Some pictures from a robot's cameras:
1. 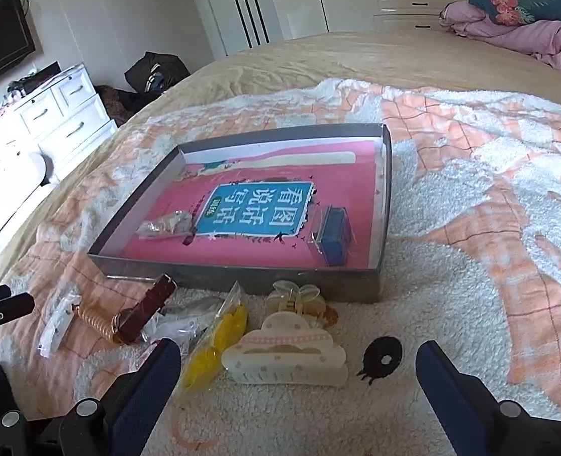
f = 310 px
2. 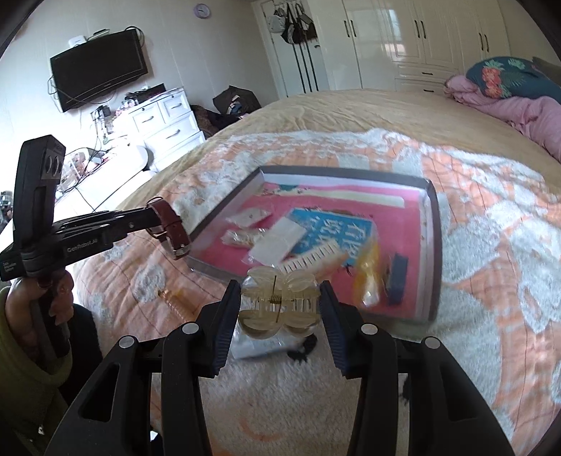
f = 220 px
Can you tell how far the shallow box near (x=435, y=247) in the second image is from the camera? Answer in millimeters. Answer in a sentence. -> I'd say 200 mm.
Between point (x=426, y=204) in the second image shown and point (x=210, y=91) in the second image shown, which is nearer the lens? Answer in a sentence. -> Pretty sure it's point (x=426, y=204) in the second image shown.
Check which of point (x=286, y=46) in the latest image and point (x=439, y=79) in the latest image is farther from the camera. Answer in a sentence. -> Point (x=286, y=46) in the latest image sits farther back.
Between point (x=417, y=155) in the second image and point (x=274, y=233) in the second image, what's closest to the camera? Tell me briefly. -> Closer: point (x=274, y=233) in the second image
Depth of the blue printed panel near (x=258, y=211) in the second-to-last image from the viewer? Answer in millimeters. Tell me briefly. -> Approximately 322 mm.
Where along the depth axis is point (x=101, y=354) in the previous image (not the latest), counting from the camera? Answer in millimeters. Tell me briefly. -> 233 mm from the camera.
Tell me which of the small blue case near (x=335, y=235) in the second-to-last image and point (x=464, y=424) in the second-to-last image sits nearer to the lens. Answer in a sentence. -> Point (x=464, y=424) in the second-to-last image is closer to the camera.
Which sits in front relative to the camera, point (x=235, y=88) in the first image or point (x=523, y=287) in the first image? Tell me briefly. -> Going with point (x=523, y=287) in the first image.
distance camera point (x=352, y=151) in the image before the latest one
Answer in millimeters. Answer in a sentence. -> The depth is 370 mm.
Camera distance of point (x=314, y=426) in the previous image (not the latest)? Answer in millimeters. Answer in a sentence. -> I'd say 150 mm.
